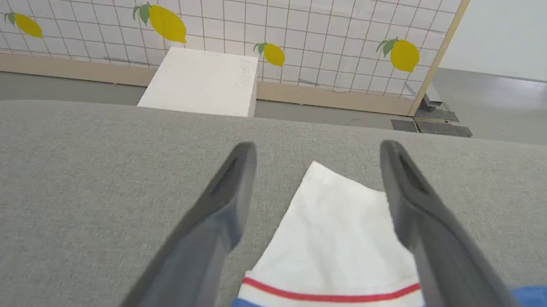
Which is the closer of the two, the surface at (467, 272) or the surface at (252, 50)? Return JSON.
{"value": "surface at (467, 272)"}
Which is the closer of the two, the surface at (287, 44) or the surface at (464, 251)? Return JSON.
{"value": "surface at (464, 251)"}
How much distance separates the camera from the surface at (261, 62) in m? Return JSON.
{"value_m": 0.841}
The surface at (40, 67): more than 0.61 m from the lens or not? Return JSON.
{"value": true}
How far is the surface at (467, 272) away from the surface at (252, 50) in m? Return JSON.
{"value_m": 0.815}
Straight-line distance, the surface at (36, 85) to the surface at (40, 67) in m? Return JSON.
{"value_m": 0.050}
